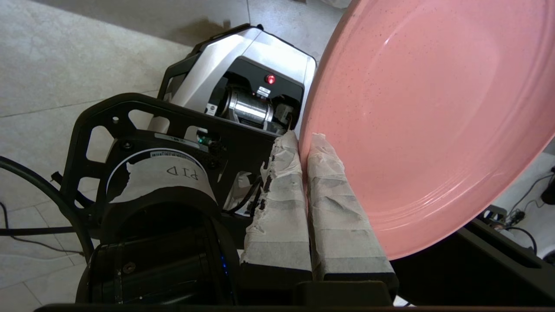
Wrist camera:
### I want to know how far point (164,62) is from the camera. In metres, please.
About 0.930 metres.

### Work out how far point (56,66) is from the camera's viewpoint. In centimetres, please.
About 83.6 centimetres.

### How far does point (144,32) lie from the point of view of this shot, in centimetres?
About 86.8 centimetres.

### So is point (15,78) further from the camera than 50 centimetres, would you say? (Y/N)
Y.

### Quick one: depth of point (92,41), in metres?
About 0.836 metres.

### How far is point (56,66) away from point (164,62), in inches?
About 11.9 inches.

